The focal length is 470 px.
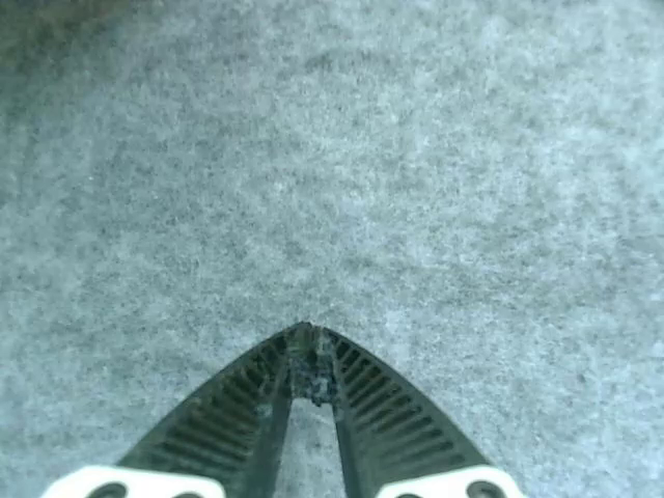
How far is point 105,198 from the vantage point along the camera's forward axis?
5.80 inches

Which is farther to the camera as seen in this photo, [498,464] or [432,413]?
[498,464]

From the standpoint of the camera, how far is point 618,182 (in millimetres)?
140

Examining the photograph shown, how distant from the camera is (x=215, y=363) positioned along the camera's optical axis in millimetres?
138

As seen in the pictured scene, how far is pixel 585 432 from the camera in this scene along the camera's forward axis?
13.0 cm

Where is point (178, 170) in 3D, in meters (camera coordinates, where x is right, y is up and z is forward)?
(-0.052, 0.025, 0.148)

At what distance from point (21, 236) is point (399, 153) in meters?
0.121

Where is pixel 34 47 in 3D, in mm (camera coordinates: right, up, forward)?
(-104, 68, 157)

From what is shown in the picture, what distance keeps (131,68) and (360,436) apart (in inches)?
5.35

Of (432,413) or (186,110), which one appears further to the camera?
(186,110)

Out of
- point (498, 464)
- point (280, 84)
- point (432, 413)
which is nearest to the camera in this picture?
point (432, 413)

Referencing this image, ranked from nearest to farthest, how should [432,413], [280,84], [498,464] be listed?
1. [432,413]
2. [498,464]
3. [280,84]

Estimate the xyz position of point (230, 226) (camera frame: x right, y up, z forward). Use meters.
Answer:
(-0.035, 0.007, 0.144)

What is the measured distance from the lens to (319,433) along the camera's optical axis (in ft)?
0.436

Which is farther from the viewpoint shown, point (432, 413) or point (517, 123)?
point (517, 123)

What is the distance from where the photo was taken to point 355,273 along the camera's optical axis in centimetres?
14.0

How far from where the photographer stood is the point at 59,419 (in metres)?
0.137

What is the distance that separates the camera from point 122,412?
0.137 m

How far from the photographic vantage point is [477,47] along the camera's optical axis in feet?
0.490

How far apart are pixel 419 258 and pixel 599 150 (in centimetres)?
6.3

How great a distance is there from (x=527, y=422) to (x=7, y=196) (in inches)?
6.77

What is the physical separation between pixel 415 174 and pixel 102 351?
0.108m

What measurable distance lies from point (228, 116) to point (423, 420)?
10.9 cm
